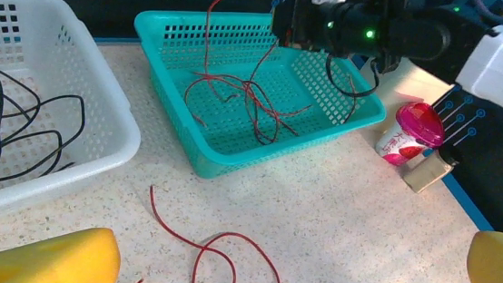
- Which is nearer in depth, the white basket @ (47, 50) or the teal basket @ (308, 84)?
A. the white basket B. the teal basket
- A.
- What's the biggest dimension of the pink-lidded cup?
A. 6.8cm B. 12.7cm
- B.
- How far is the teal basket @ (308, 84) located from the white basket @ (47, 50)?
A. 25.6cm B. 42.7cm
- B.
- What depth would a depth sensor at the camera report for the pink-lidded cup?
A. 104.4cm B. 61.1cm
- B.
